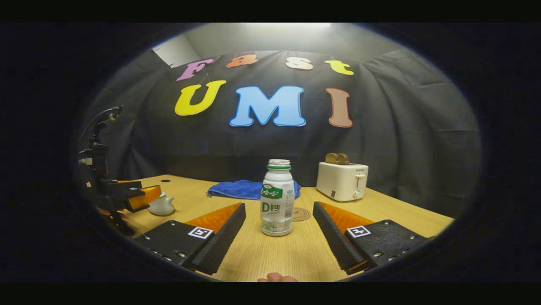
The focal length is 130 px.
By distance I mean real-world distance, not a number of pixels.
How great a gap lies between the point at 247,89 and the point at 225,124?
249 mm

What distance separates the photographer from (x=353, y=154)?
23.13 inches

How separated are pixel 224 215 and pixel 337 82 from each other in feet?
2.86

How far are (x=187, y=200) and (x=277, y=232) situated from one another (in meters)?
0.34

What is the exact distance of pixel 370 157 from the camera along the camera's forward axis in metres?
0.57

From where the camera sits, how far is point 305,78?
542mm

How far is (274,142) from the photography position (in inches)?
23.60

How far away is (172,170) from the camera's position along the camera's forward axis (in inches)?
24.14

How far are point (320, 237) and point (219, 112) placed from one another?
0.72 meters

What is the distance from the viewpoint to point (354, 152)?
23.06 inches

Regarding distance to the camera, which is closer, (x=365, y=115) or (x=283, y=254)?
(x=283, y=254)

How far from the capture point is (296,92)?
0.56 m

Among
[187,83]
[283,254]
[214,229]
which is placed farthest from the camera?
[187,83]

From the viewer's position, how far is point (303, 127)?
58.5 centimetres

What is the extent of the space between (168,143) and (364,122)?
3.905 feet

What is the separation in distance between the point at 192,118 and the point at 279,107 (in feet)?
1.65

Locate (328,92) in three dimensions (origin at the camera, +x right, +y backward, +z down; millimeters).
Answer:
(323, -548, -444)

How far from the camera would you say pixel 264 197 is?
0.22m

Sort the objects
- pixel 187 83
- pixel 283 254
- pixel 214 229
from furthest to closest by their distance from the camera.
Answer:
pixel 187 83 > pixel 283 254 > pixel 214 229

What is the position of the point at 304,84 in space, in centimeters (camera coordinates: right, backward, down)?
(18.7, -54.9, -48.5)

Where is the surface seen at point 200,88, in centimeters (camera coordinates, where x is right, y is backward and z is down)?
(-44.4, -56.7, -53.5)

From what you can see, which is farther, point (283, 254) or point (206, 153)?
point (206, 153)

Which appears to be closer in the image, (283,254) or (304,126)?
(283,254)
